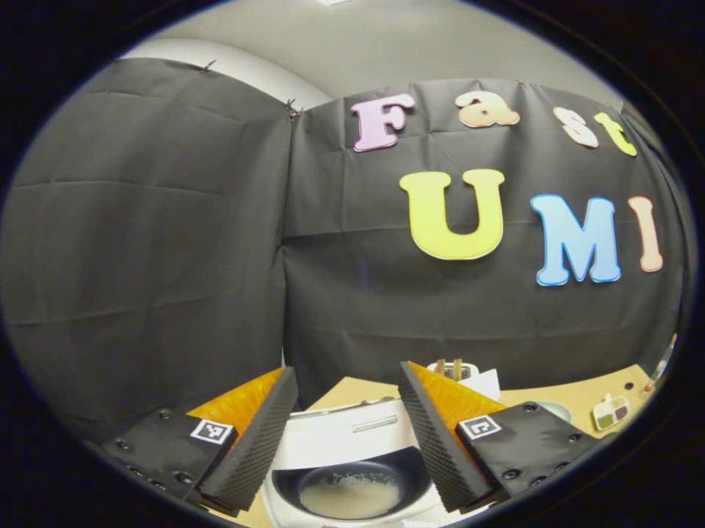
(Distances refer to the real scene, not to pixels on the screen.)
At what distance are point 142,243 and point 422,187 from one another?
93.9 cm

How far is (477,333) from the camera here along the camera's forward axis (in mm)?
639

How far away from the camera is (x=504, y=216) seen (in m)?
0.610

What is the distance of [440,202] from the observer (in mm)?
712

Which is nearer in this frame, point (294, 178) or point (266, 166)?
point (266, 166)

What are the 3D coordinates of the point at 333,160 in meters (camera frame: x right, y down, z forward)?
(-0.083, -0.532, 0.959)

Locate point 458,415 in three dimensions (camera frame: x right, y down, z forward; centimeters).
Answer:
(4.9, 7.6, 7.6)

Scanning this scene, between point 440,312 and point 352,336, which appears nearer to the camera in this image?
point 440,312

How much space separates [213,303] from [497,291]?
0.939m

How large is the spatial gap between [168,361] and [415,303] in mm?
858

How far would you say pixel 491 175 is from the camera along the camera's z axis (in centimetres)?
62.2

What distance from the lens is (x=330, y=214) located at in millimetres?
923

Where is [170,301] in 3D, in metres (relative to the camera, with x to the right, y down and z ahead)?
(-0.576, 0.133, 0.569)

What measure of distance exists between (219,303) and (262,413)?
779mm

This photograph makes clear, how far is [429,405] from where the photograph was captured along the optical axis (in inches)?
3.50

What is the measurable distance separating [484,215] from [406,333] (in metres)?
0.507

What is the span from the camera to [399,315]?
29.99 inches

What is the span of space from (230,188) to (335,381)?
38.99 inches

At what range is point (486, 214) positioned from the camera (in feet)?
2.070

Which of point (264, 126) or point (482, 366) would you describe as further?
point (264, 126)

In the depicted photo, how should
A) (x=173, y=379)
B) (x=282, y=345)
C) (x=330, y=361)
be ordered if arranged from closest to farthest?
(x=173, y=379) → (x=330, y=361) → (x=282, y=345)

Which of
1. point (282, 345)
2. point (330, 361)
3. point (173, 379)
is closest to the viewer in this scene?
point (173, 379)

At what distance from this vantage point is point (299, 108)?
3.792 ft
